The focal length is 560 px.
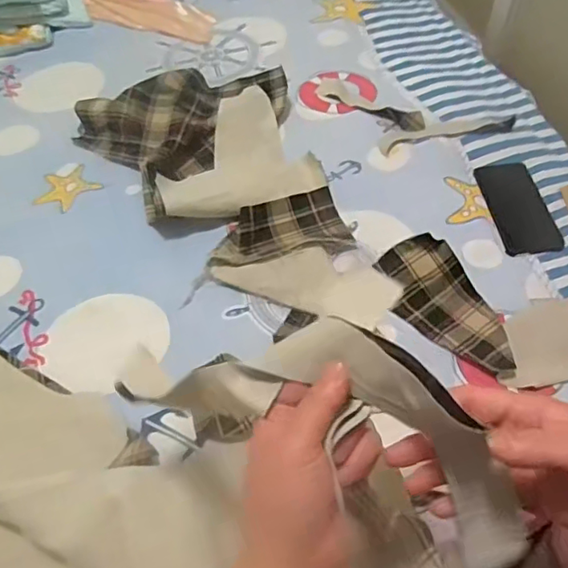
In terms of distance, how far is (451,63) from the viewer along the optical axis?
104.4 centimetres

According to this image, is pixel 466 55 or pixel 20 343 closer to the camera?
pixel 20 343

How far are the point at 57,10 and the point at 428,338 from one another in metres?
0.982

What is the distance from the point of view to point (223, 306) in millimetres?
721

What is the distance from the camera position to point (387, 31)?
1.106 m

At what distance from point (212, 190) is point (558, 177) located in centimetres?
54.0

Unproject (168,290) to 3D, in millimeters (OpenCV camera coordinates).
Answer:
(-152, 9, 731)

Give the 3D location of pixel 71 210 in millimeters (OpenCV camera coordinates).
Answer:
(-315, -109, 826)

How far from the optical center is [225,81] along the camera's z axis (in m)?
1.030

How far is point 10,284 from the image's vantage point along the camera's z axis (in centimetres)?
75.1

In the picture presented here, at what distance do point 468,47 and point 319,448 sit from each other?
101.4 cm

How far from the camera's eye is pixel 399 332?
66.9 cm

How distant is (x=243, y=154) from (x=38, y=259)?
0.334m

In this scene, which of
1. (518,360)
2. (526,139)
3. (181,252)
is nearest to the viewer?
(518,360)

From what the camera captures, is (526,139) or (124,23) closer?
(526,139)

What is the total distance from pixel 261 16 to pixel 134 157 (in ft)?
1.527

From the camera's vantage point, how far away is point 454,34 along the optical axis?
3.640 ft

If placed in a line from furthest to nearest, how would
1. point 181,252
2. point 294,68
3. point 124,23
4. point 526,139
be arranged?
1. point 124,23
2. point 294,68
3. point 526,139
4. point 181,252

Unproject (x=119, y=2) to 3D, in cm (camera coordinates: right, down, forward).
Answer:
(-34.6, -59.0, 116.7)

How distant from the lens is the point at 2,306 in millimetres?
730

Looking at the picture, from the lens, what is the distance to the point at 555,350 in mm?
666

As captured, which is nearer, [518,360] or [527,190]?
[518,360]
